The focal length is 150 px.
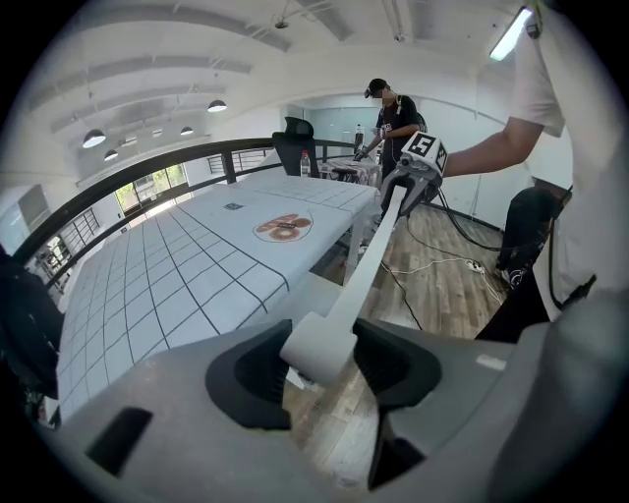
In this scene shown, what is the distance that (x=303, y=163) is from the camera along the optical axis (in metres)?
0.883

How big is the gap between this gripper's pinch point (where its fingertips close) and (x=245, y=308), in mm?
128

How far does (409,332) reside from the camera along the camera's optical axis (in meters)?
0.062

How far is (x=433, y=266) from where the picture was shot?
51.61 inches

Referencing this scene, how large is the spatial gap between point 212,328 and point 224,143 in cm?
107.5

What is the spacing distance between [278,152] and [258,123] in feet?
14.099

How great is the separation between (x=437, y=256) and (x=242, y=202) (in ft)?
6.297

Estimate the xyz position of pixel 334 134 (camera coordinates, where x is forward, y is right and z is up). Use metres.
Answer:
(4.210, 0.541, 3.835)

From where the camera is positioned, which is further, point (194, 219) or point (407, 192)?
point (194, 219)

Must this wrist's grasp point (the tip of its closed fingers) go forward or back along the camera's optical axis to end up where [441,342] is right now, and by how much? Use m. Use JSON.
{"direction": "back", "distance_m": 0.061}

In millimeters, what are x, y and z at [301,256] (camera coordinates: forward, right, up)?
(267, -31, -14)

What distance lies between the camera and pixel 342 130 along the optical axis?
4070mm

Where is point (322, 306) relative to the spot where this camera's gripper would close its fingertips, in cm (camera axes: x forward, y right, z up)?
(45.3, 1.0, -17.2)

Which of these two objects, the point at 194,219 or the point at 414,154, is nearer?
the point at 414,154

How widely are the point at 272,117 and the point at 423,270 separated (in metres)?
5.151

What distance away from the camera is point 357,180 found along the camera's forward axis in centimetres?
131.6

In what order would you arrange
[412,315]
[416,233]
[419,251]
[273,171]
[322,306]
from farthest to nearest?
[416,233], [419,251], [273,171], [412,315], [322,306]

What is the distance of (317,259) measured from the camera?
0.307m

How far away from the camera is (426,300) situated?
3.321 feet

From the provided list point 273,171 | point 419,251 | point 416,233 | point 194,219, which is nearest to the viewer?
point 194,219

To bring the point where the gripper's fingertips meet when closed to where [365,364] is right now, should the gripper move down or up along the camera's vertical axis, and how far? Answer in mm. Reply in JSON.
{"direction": "down", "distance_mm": 22}

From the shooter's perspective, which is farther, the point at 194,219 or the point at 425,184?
the point at 194,219

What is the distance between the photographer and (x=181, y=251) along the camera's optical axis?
0.269 metres

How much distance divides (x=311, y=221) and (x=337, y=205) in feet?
0.465

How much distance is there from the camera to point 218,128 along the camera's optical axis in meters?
3.783

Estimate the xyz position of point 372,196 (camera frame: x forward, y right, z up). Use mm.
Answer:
(645, 253, 242)

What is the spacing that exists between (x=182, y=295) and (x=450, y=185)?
13.191 feet
